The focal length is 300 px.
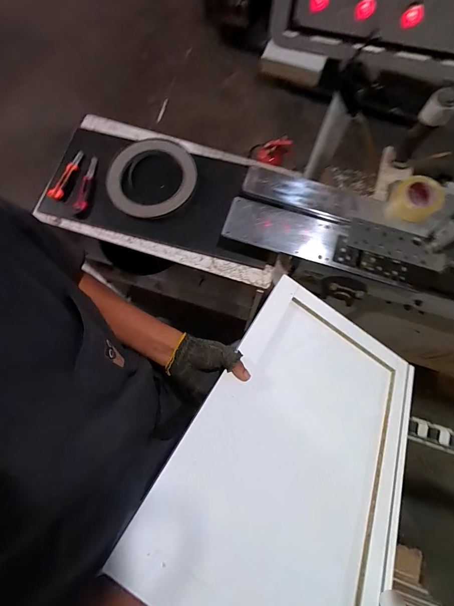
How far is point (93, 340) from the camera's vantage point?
347 millimetres

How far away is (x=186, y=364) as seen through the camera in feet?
1.69

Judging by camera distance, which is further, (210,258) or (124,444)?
(210,258)

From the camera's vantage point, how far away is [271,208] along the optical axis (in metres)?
0.84

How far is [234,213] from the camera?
84.4 centimetres

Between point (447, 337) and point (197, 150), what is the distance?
1.05 metres

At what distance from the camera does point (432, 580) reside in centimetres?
125.1

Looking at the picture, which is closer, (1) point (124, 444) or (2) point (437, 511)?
(1) point (124, 444)

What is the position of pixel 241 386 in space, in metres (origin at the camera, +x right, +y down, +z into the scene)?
(0.024, 0.143, 0.521)

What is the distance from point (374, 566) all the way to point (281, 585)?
153 mm

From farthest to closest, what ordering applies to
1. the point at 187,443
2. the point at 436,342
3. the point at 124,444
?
the point at 436,342 > the point at 187,443 > the point at 124,444

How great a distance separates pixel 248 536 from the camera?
1.372ft

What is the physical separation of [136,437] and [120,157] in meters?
0.88

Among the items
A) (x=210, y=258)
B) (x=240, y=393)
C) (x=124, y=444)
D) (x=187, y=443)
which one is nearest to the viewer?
(x=124, y=444)

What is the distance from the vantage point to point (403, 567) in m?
1.19

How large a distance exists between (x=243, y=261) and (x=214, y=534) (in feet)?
2.13

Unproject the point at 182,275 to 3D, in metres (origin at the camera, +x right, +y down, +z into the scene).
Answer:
(-0.161, -0.099, 1.106)

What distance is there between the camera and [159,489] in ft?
1.30

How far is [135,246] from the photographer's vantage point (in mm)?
911

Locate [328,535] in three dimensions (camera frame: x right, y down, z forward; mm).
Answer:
(151, 343, 451)

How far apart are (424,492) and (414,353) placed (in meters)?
0.64

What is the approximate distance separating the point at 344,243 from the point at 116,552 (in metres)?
0.77

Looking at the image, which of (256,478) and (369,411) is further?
(369,411)
